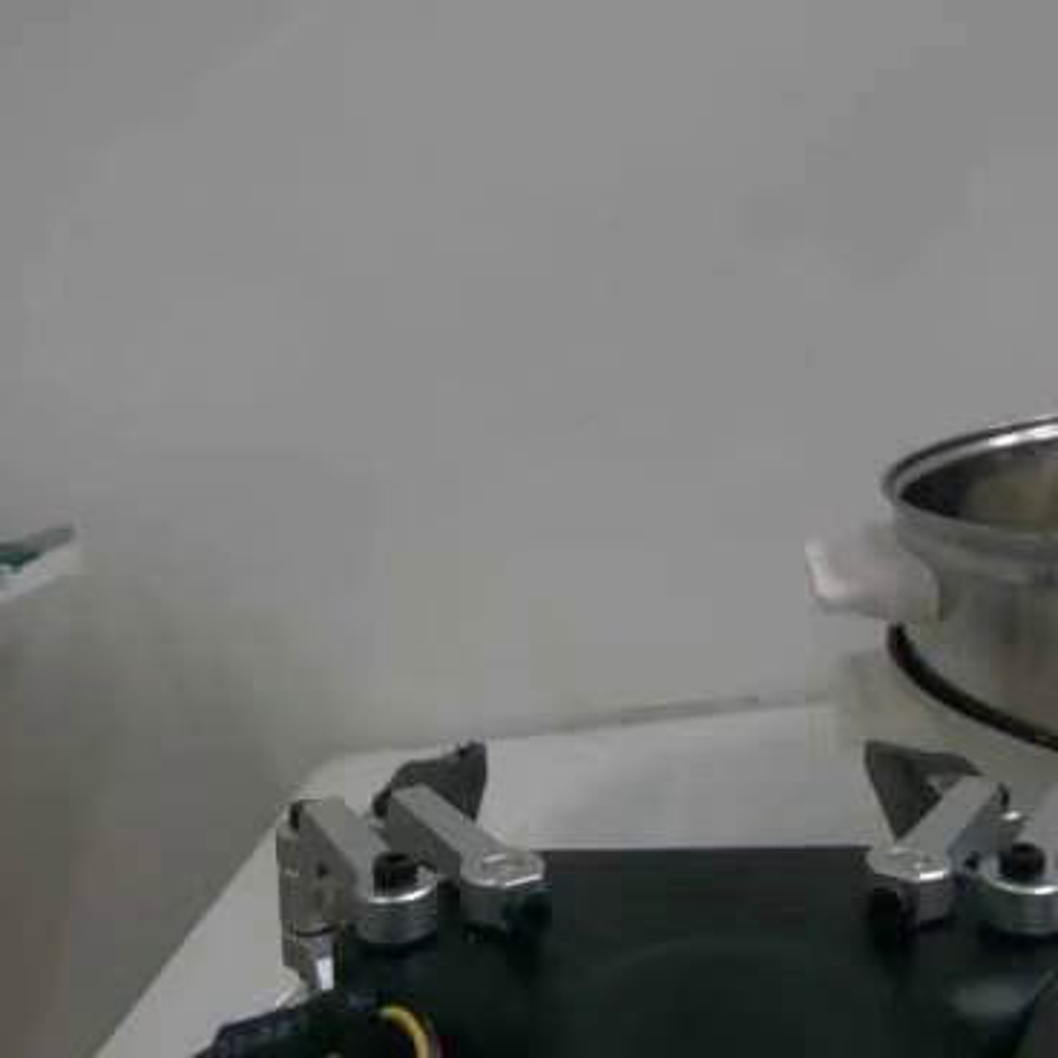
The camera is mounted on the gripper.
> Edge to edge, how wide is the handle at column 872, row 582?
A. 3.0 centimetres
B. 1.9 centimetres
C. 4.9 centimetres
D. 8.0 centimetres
C
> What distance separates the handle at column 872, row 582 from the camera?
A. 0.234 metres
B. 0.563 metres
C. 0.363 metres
C
